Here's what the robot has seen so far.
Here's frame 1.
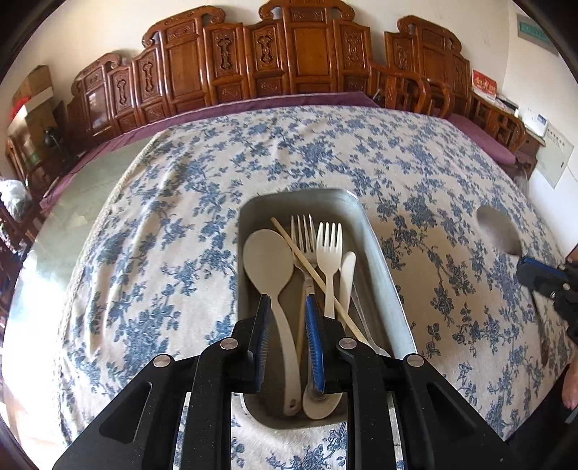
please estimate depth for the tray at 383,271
Approx. 6.8 inches.

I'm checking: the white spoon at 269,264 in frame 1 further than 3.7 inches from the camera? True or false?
True.

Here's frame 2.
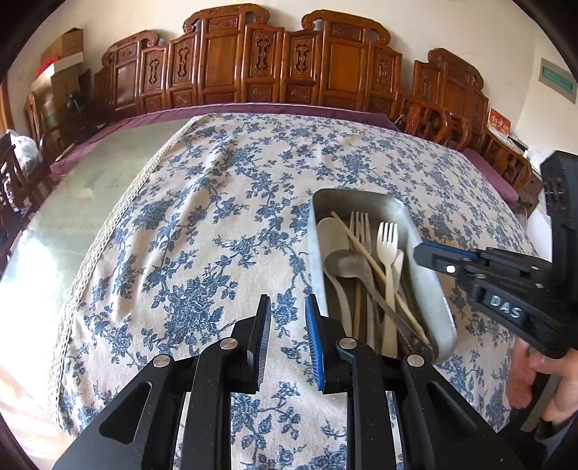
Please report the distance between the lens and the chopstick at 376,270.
Approx. 9.0 inches.

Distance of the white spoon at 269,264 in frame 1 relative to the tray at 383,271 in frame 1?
Approx. 4.2 inches.

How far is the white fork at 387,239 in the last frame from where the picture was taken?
Approx. 9.6 inches.

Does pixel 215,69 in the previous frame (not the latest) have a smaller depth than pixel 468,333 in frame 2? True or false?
False.

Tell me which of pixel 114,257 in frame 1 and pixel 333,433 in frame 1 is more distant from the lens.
Pixel 114,257 in frame 1.

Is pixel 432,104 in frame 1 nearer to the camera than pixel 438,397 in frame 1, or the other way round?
Pixel 438,397 in frame 1.

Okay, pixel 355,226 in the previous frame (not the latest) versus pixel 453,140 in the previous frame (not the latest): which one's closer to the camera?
Pixel 355,226 in the previous frame (not the latest).

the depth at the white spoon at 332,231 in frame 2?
Approx. 9.8 inches.

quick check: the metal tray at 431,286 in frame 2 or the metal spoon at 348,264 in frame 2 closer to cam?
The metal tray.

